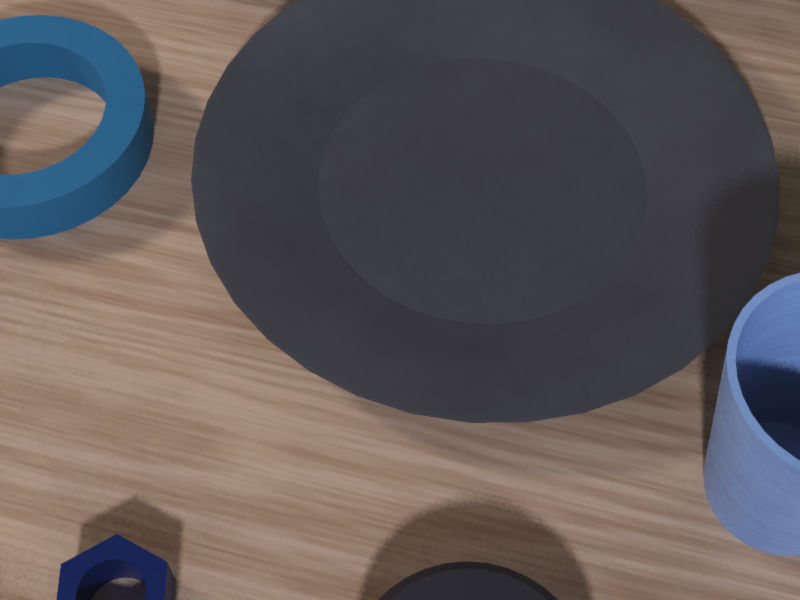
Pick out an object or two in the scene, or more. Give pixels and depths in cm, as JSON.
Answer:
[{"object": "plate", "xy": [486, 199], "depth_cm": 55.2}]

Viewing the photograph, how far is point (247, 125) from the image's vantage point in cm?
55.8

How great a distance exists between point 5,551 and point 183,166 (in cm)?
19.0

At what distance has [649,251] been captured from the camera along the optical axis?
535 mm

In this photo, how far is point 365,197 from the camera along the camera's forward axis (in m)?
0.552

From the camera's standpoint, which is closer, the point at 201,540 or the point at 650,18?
the point at 201,540

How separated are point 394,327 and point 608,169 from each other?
129 mm

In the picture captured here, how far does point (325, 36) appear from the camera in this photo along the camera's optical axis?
0.587 meters

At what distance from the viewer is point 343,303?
20.38 inches

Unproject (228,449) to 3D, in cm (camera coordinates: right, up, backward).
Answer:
(-6.8, -6.0, -49.3)

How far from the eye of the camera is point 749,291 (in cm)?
50.7

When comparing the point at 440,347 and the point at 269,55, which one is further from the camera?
the point at 269,55

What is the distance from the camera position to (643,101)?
0.575 metres

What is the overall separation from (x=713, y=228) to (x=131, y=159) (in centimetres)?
25.6

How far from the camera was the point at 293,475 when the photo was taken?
0.488 m

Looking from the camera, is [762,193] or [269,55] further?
[269,55]

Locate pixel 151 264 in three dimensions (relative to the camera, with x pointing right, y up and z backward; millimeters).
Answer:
(-108, 15, -538)

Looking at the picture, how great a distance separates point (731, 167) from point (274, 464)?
0.238 meters
